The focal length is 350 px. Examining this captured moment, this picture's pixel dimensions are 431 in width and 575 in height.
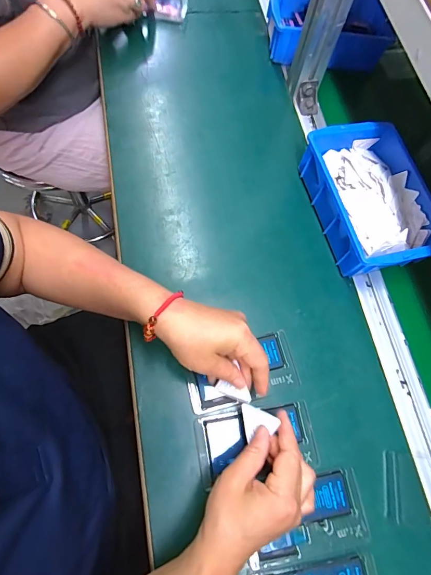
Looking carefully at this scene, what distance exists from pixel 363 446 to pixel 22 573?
331mm

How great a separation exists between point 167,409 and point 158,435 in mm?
28

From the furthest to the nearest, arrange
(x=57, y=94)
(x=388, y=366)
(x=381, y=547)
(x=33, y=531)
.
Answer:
(x=57, y=94) → (x=388, y=366) → (x=381, y=547) → (x=33, y=531)

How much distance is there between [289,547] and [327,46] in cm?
61.6

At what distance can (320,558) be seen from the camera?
1.149ft

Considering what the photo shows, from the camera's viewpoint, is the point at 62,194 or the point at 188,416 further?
the point at 62,194

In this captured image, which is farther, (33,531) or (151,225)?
(151,225)

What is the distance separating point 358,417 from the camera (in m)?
0.40

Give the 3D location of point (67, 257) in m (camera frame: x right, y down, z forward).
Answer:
(-0.154, -0.032, 0.372)

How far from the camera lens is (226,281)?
1.477 ft

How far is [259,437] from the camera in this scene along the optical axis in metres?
0.34

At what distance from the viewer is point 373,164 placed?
1.602ft

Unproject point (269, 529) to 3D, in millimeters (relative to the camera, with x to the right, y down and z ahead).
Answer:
(44, 194, 282)

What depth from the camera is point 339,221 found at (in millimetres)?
440

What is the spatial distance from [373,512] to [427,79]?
449 mm

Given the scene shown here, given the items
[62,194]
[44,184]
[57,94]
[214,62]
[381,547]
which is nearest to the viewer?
[381,547]

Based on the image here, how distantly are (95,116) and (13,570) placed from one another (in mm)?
714

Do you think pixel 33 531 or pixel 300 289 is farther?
pixel 300 289

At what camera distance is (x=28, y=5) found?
483mm

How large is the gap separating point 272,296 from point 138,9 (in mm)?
507

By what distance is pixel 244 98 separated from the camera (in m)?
0.55

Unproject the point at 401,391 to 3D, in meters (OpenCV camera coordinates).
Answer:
(0.226, 0.125, 0.423)

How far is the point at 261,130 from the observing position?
53.4 centimetres
